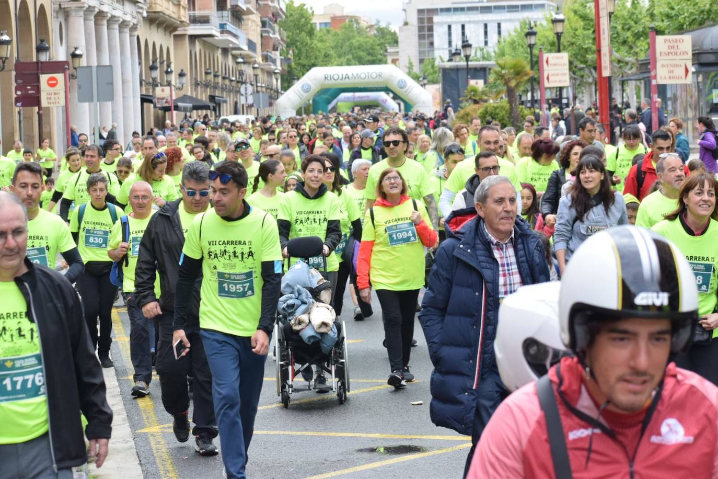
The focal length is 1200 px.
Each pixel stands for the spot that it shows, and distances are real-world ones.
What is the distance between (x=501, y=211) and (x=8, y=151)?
3623cm

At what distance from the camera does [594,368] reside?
7.54 feet

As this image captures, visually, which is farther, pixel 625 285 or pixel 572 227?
pixel 572 227

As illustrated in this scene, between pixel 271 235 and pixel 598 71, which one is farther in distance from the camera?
pixel 598 71

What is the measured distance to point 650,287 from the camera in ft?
7.25

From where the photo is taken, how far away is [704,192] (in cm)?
661

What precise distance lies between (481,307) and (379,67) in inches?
2661

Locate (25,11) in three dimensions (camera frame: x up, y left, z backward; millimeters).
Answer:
(7764, 11365, -40781)

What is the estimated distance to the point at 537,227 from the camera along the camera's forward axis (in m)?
10.8

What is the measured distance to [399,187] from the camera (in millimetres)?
9594

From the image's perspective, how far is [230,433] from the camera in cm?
638

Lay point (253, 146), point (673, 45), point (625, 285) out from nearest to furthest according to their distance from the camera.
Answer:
point (625, 285)
point (673, 45)
point (253, 146)

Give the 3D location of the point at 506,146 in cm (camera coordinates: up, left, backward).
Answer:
(104, -165, -1336)

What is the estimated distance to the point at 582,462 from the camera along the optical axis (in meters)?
2.36

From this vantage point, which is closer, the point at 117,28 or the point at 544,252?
the point at 544,252

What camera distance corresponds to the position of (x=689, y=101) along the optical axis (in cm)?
3541

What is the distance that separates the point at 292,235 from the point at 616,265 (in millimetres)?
8350

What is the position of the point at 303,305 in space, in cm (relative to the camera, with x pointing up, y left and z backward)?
(-49, 41, -891)

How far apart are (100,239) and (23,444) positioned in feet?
22.0

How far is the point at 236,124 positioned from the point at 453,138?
76.3 feet

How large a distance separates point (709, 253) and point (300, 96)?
2610 inches

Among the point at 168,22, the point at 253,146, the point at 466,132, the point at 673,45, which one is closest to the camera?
the point at 466,132

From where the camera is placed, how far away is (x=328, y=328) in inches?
347
